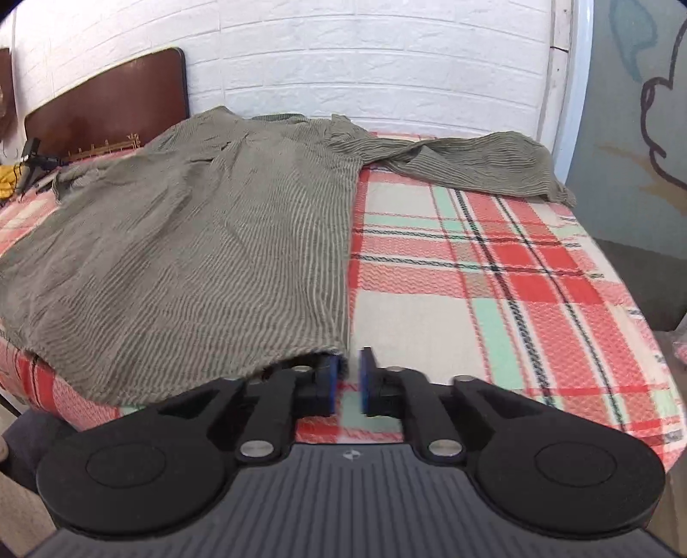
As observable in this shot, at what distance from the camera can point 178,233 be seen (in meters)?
0.268

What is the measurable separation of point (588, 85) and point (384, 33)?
425 mm

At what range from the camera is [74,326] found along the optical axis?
16.3 cm

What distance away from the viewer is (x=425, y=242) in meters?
0.279

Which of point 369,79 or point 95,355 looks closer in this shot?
point 95,355

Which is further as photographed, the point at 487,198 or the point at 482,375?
the point at 487,198

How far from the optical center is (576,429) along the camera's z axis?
5.3 cm

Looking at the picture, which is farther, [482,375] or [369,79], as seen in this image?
[369,79]

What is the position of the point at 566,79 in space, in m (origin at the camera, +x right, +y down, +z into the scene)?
(0.441, -0.406, 0.443)

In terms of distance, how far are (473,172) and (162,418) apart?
41.8 cm

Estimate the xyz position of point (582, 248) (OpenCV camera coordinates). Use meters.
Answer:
(0.245, -0.033, 0.271)

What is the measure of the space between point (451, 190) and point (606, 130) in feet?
1.626

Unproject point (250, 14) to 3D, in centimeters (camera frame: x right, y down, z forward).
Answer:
(-20.4, -55.8, 48.3)

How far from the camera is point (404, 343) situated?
190 mm

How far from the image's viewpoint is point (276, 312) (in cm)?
19.2

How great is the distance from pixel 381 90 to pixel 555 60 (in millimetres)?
382

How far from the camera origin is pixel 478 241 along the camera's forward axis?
0.283 metres

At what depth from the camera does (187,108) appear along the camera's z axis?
62.1 cm

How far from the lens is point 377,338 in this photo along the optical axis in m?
0.193

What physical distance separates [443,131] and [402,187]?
318mm

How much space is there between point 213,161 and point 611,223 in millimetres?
875

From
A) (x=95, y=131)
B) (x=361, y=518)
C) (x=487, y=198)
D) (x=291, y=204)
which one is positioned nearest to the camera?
(x=361, y=518)

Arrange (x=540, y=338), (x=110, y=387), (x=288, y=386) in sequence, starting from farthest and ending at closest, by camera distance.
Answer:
(x=540, y=338) > (x=110, y=387) > (x=288, y=386)
